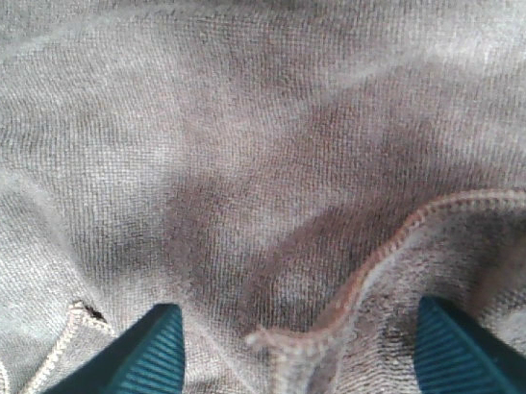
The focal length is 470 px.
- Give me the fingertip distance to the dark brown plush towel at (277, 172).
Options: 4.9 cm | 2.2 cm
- 4.9 cm
